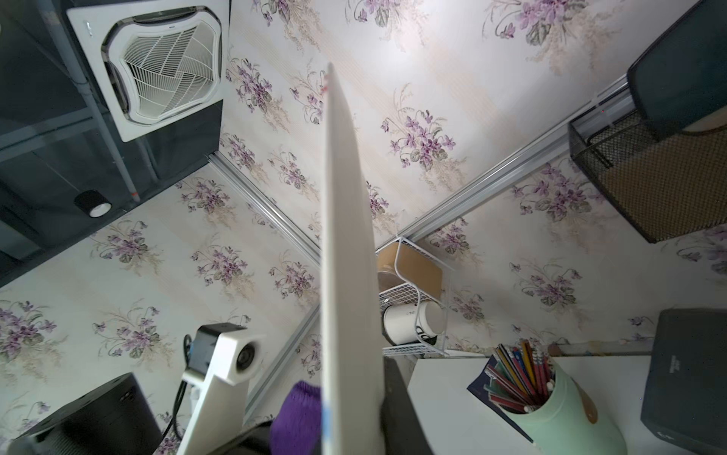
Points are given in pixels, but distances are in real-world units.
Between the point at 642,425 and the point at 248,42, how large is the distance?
0.912 m

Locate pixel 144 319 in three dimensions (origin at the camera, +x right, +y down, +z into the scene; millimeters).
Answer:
(-526, 206, 603)

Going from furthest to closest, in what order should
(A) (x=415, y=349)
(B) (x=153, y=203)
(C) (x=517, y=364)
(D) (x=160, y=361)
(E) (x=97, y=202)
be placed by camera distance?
(E) (x=97, y=202)
(B) (x=153, y=203)
(D) (x=160, y=361)
(A) (x=415, y=349)
(C) (x=517, y=364)

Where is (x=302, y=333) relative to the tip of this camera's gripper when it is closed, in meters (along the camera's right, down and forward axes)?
(-0.185, 0.240, 0.646)

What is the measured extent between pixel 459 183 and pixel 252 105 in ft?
1.675

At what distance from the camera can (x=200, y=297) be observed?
0.676 meters

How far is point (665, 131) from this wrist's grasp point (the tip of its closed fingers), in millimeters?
347

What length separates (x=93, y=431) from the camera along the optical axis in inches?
7.00

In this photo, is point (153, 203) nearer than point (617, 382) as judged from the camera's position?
No

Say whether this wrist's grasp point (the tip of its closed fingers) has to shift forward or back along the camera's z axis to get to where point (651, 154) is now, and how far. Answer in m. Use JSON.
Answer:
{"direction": "forward", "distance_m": 0.159}

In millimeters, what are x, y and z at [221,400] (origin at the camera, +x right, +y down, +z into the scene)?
(-104, 116, 182)

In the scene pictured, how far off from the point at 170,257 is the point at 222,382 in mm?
635

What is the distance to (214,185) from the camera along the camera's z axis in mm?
784

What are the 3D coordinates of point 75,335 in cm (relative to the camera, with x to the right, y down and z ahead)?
(-61.3, 21.6, 53.8)

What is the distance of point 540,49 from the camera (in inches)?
12.80

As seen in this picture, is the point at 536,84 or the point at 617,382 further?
the point at 617,382

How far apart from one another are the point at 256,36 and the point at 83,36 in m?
1.464

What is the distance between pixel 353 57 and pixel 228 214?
57.5 cm

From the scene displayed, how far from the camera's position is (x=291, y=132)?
610 mm

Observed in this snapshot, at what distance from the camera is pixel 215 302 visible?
69.0 centimetres

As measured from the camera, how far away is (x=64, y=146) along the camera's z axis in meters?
1.881

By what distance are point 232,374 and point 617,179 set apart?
40.1 cm

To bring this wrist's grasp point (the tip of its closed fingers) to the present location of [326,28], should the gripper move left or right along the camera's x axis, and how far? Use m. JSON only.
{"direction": "left", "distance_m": 0.067}

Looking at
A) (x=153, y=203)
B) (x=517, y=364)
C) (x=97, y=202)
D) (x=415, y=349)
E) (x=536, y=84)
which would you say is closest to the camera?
(x=536, y=84)

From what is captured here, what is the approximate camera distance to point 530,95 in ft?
1.166

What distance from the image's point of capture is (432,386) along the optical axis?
749 mm
